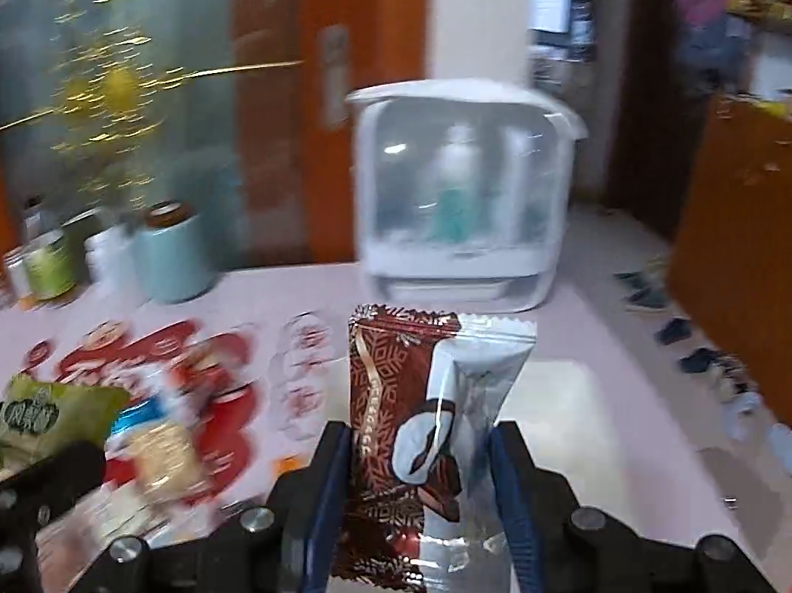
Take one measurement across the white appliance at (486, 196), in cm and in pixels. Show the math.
Real size ≈ 25.9 cm
Opposite edges: (356, 196), (567, 196)
Apparent size = 567 − 356 = 211 px
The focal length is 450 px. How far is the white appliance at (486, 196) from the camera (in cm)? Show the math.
Distance from the camera = focal length × real size / apparent size = 450 × 25.9 / 211 = 55.2 cm
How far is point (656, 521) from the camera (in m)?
0.35
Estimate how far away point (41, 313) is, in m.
0.58
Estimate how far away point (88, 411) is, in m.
0.12
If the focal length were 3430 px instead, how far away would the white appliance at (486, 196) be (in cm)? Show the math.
Distance from the camera = focal length × real size / apparent size = 3430 × 25.9 / 211 = 421.0 cm
